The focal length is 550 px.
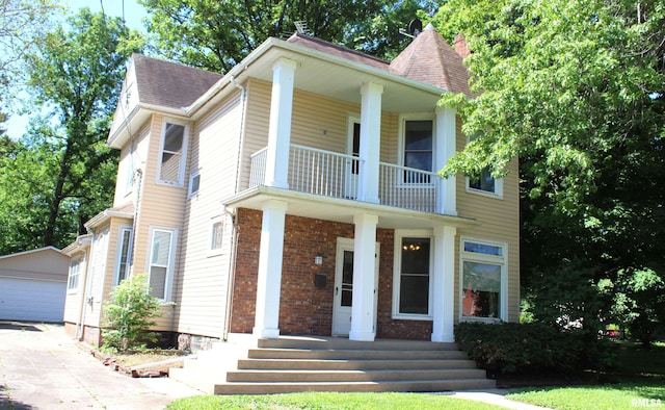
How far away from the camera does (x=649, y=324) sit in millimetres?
16484

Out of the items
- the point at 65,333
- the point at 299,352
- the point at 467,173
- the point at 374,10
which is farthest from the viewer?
the point at 374,10

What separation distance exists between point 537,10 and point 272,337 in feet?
26.3

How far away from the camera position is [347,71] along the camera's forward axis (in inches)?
461

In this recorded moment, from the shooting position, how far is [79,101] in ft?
103

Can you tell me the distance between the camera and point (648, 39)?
10234 millimetres

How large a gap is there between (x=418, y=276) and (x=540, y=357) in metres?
3.22

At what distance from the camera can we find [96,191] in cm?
3278

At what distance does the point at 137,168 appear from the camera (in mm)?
16156

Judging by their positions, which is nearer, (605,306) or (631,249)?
(605,306)

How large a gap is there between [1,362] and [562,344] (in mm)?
11489

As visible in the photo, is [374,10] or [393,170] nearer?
[393,170]

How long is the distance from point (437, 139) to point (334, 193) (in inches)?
115

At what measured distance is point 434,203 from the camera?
13.2m

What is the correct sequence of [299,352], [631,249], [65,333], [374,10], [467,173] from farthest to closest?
[374,10] > [65,333] > [631,249] > [467,173] > [299,352]

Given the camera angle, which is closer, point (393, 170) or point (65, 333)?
point (393, 170)

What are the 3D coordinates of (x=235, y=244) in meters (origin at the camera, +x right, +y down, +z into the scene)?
(-2.04, 0.82, 11.54)

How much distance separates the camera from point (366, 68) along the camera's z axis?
1163 centimetres

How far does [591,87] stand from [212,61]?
20.4m

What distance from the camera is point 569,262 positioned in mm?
13641

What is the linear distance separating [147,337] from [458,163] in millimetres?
8359

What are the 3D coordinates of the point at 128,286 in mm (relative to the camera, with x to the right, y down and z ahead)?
(-4813, 1923, 12977)

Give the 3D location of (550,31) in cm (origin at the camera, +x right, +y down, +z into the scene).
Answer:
(409, -325, 1034)
